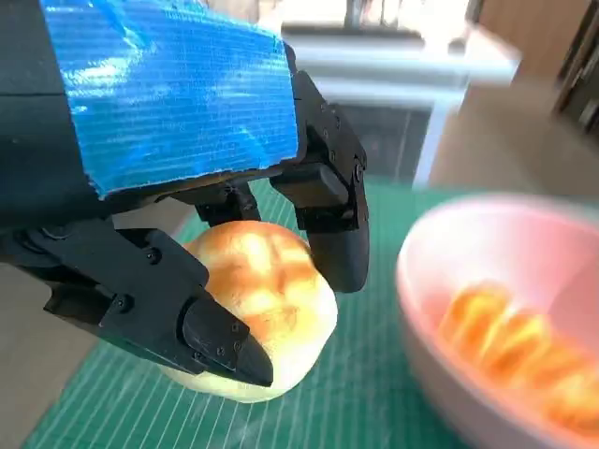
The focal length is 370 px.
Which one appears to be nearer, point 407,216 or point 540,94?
point 407,216

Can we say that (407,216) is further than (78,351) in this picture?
Yes

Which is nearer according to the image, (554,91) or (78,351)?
(78,351)

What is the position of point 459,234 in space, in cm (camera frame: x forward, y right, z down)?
(27.6, 12.1, 0.6)

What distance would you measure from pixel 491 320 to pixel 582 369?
0.171ft

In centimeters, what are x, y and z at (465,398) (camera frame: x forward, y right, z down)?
(16.0, 7.4, 7.5)

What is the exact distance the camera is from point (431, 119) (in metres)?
1.172

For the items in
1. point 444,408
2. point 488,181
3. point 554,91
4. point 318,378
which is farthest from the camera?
point 554,91

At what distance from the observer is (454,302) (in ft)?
0.831

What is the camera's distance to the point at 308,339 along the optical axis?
124 millimetres

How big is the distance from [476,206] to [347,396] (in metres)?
0.168

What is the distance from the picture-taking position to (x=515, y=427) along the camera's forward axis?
14.5 cm

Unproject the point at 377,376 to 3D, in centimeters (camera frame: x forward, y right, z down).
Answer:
(26.3, 5.7, 10.8)

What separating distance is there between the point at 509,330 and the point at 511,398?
4.2 centimetres

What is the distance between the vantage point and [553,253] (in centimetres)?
28.2

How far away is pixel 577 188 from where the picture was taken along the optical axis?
6.239ft

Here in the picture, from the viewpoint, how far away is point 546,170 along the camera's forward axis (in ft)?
6.752

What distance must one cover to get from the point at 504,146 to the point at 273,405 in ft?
8.283

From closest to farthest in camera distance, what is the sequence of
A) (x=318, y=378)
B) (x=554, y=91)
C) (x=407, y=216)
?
(x=318, y=378)
(x=407, y=216)
(x=554, y=91)

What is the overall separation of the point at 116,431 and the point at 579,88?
326.5 cm

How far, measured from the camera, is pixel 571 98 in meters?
2.580

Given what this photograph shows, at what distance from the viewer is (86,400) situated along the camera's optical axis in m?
0.239

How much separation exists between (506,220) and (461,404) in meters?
0.169
